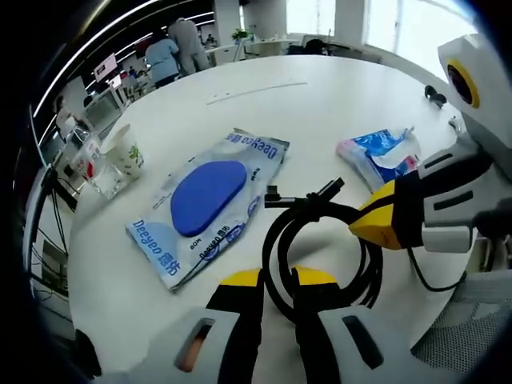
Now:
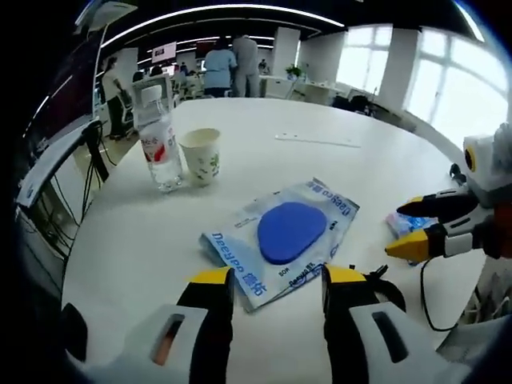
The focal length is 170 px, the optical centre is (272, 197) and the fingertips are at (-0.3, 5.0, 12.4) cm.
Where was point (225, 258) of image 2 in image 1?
[142, 243]
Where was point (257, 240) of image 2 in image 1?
[170, 216]
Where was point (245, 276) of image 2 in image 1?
[161, 257]
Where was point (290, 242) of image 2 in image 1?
[202, 207]
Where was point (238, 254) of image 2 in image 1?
[156, 236]
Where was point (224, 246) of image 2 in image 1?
[144, 232]
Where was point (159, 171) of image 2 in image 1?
[98, 183]
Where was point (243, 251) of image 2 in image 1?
[161, 231]
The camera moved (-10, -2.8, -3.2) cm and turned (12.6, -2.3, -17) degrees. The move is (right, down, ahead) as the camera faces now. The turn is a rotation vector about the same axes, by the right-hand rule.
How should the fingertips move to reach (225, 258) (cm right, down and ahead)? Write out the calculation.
Same point in image 1: (142, 243)
Lens distortion: too large to triangulate
Depth ≈ 17.1 cm
Right of the camera ≈ -5.0 cm
Down from the camera ≈ 6.6 cm
From the fingertips = (right, down, depth) - fingertips = (-5.0, 6.6, 17.1) - (-0.3, 5.0, 12.4) = (-4.7, 1.6, 4.7) cm
Would the fingertips close on that exact spot? no
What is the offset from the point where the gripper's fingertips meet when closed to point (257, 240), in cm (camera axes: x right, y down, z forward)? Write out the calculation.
Same point in image 1: (170, 216)
Lens distortion: too large to triangulate
Depth ≈ 20.7 cm
Right of the camera = (x - centre x) × depth / focal length = (257 - 272) × 20.7 / 170 = -1.8 cm
Down from the camera = (y - centre y) × depth / focal length = (240 - 197) × 20.7 / 170 = 5.2 cm
From the fingertips = (right, down, depth) - fingertips = (-1.8, 5.2, 20.7) - (-0.3, 5.0, 12.4) = (-1.5, 0.2, 8.3) cm
Would the fingertips close on that exact spot? no
